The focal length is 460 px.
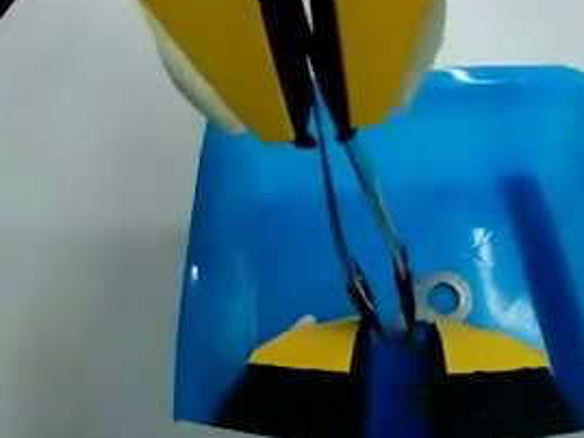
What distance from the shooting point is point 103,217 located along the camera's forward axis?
18.4 cm

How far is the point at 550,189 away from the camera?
145 millimetres

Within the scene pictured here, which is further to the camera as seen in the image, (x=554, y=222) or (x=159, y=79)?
(x=159, y=79)

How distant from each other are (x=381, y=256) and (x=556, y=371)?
0.070 m

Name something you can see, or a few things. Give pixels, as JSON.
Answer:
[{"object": "tweezers", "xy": [383, 211]}]

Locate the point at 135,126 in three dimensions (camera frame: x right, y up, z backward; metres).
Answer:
(-0.076, 0.040, -0.210)

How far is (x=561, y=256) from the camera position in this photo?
0.449 ft

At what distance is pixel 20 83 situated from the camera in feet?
0.803

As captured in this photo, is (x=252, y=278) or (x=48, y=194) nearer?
(x=252, y=278)

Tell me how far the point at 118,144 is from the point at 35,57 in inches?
4.83

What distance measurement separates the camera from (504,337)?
0.093m

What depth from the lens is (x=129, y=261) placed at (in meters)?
0.171

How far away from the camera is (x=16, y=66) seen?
0.257 m

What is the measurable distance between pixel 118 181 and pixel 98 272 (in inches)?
1.71

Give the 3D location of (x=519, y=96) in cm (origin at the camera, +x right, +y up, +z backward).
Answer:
(7.2, 3.8, -13.0)

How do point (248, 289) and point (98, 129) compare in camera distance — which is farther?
point (98, 129)

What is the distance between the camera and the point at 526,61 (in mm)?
198
